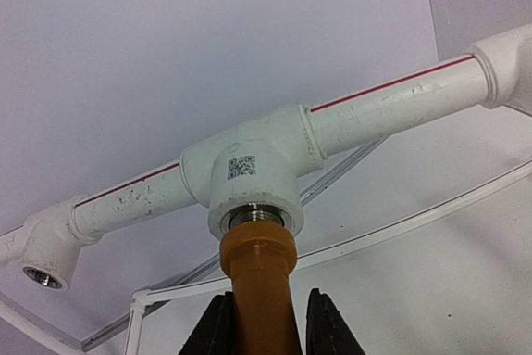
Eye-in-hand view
Suppose the pipe near (x=385, y=109) was accidentally set down in the white tee fitting near (x=528, y=62)'s spot. To return it, should it go right or left in this view?
(A) left
(B) right
Answer:
(A) left
If a spotlight crossed the photo starting at the right edge, would it light the white tee fitting near (x=528, y=62) after or before lighting the centre?
(A) after
(B) before
Answer:
(B) before
Camera's-eye view: which sideways move, left or right, would carry the gripper clear of the pipe near (x=385, y=109)?
(A) right
(B) left
Answer:
(B) left
